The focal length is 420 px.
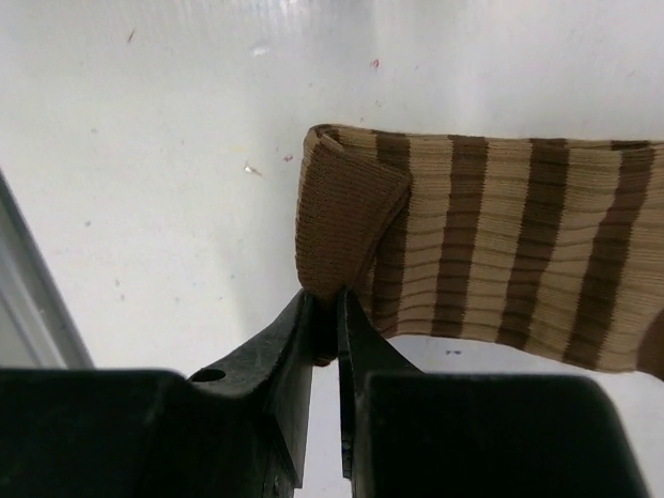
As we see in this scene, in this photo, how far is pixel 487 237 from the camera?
0.139m

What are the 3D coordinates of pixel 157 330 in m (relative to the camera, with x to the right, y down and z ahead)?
(-0.082, 0.039, 0.200)

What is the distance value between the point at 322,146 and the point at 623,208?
0.307ft

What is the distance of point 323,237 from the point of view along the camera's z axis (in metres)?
0.136

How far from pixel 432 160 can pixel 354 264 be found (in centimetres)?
4.2

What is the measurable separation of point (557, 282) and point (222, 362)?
0.113 meters

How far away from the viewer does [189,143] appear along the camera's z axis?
15.3cm

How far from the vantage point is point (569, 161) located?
12.3cm

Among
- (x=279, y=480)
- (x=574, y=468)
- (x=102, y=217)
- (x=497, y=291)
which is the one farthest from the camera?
(x=102, y=217)

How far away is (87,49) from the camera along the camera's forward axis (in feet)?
0.474

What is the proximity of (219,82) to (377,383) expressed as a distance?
133 mm

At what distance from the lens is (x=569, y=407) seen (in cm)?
3.2

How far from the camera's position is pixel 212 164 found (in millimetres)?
155

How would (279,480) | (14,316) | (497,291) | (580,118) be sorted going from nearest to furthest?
(279,480) < (580,118) < (497,291) < (14,316)

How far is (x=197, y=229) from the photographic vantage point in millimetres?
169

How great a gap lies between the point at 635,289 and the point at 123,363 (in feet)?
0.736

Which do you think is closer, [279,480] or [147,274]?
[279,480]

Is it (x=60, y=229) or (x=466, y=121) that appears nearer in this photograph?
(x=466, y=121)

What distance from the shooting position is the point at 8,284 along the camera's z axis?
201 mm

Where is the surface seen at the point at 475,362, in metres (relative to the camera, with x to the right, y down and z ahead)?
(0.060, 0.048, 0.174)

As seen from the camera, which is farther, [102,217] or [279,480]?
[102,217]

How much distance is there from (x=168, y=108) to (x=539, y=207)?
13.0cm

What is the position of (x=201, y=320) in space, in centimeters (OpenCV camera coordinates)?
(-5.9, 3.2, 19.1)
